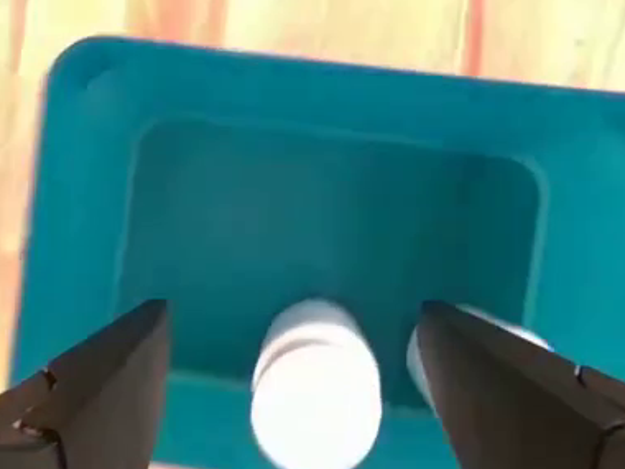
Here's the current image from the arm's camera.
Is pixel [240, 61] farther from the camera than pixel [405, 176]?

Nope.

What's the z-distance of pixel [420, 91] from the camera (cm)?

The camera is 16.3 centimeters from pixel [420, 91].

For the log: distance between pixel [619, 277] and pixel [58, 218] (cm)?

They're about 17.7 centimeters apart.

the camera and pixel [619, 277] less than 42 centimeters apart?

Yep.

